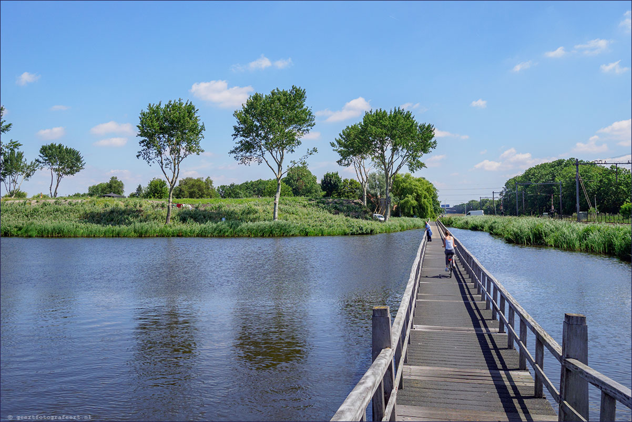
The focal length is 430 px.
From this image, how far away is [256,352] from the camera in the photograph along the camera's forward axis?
11.0 m

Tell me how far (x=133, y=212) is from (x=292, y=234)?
2190cm

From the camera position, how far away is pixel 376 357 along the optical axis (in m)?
4.57

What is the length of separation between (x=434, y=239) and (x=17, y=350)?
35204mm

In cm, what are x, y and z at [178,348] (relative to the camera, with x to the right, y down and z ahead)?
(-360, 359, 1134)

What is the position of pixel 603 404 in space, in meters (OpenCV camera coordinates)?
(2.64, 1.77, 3.98)

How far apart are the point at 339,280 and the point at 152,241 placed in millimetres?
27152

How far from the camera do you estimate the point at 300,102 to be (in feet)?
184

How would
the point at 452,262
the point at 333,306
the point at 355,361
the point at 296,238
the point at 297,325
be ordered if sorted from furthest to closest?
1. the point at 296,238
2. the point at 452,262
3. the point at 333,306
4. the point at 297,325
5. the point at 355,361

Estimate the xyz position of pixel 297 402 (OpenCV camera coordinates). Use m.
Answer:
(-0.36, 3.73, 8.46)

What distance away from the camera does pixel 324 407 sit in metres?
8.30

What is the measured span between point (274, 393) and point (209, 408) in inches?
51.5

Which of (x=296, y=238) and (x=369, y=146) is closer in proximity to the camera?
(x=296, y=238)

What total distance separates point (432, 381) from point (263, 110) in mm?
50299

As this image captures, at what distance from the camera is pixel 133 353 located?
10.9 m

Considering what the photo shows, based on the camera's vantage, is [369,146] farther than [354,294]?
Yes

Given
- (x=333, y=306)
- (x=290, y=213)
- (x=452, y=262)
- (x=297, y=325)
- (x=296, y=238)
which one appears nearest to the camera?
(x=297, y=325)

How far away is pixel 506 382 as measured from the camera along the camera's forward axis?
22.8ft

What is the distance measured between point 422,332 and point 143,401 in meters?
6.09

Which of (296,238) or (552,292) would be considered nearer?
(552,292)

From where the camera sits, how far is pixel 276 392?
8.85m

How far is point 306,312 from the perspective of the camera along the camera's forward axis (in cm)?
1480

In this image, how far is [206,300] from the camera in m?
16.7
